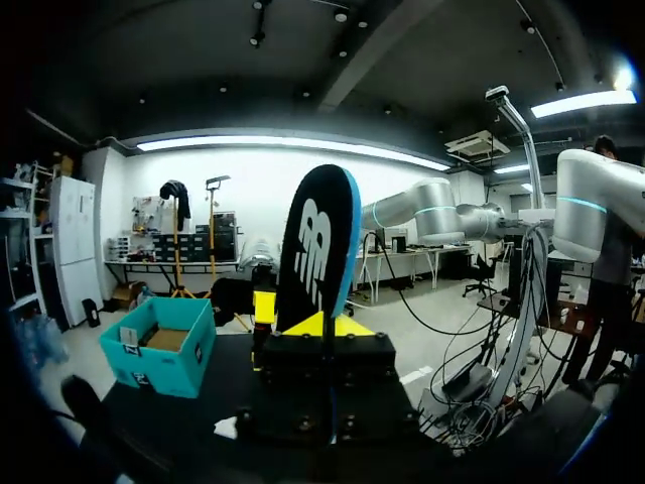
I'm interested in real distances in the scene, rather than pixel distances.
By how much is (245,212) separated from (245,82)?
2173 mm

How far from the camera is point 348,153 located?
3.79 metres

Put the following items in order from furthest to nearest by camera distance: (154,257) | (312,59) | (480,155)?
(480,155) > (154,257) > (312,59)

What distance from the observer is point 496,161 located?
380.7 centimetres

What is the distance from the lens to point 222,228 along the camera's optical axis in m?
2.74

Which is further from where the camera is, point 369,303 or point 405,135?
point 405,135

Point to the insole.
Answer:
[320, 243]

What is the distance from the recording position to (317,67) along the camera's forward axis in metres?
2.37

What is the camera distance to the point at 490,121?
111.88 inches

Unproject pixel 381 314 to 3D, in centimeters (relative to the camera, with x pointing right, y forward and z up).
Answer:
(76.9, 280.6, -108.7)

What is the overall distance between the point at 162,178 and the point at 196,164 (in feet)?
2.27

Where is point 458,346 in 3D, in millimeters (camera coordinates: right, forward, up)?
(1394, 1728, -1162)

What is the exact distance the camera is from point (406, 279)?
4.18 metres

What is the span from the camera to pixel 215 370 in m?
0.49

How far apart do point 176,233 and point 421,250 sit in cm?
406.2

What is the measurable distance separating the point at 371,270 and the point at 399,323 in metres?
1.51

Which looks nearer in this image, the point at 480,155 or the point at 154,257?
the point at 154,257

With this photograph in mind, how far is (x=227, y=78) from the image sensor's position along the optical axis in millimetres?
2318
